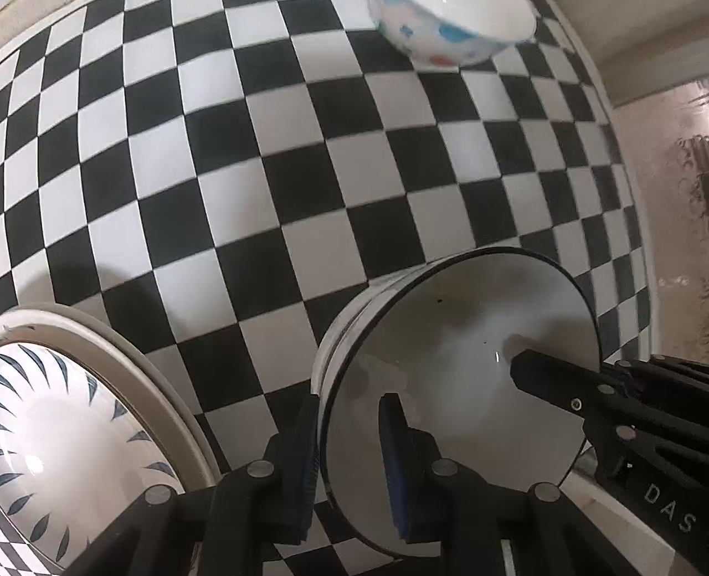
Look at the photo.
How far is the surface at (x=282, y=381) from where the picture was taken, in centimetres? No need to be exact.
19
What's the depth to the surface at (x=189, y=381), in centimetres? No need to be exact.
17
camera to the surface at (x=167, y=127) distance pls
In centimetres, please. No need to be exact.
16
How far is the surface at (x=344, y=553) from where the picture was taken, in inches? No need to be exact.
8
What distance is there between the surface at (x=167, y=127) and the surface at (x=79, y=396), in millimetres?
164
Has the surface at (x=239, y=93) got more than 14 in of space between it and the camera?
Nope
